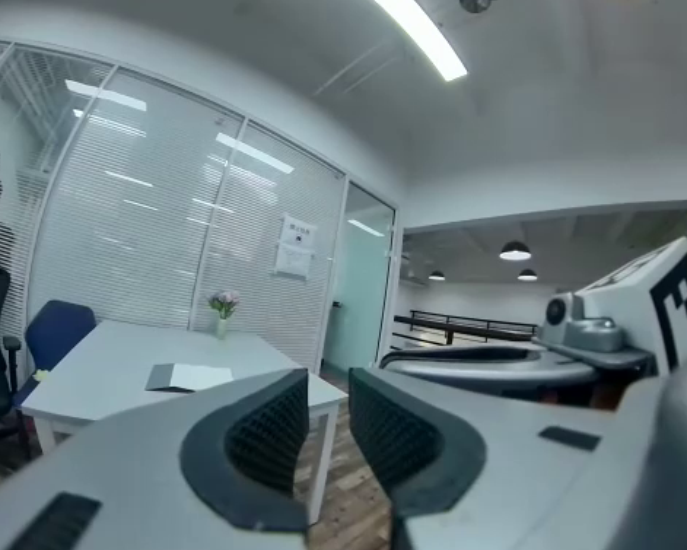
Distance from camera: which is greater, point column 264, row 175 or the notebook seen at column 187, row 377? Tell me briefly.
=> Point column 264, row 175 is further.
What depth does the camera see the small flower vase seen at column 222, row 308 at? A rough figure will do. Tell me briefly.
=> The camera is 1.2 m from the small flower vase seen at column 222, row 308.
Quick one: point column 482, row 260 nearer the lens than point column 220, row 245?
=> No.
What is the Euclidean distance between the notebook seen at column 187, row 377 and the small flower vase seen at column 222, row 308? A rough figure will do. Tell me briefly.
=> approx 0.6 m
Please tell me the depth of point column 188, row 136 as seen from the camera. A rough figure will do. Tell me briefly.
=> Estimated at 1.1 m.
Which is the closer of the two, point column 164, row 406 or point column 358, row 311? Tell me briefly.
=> The closer one is point column 164, row 406.
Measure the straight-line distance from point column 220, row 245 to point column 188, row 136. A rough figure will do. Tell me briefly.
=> Straight line: 0.8 m.
